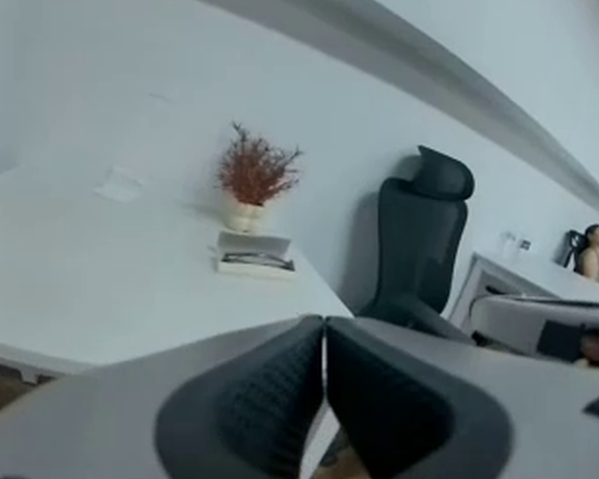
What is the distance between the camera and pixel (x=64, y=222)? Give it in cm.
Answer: 48.4
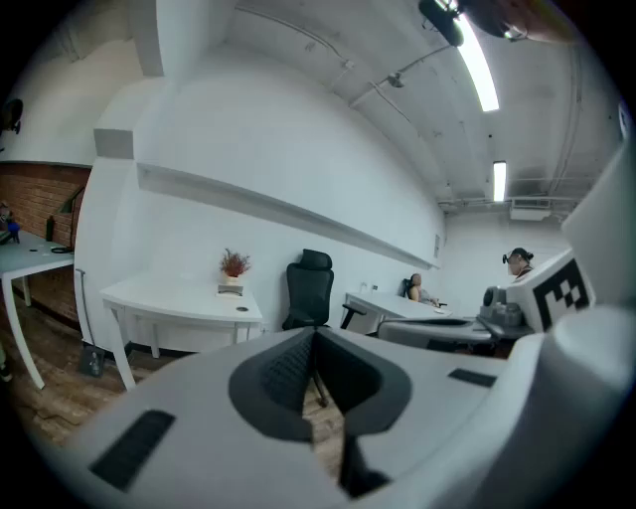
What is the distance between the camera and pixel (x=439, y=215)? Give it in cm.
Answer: 331.3
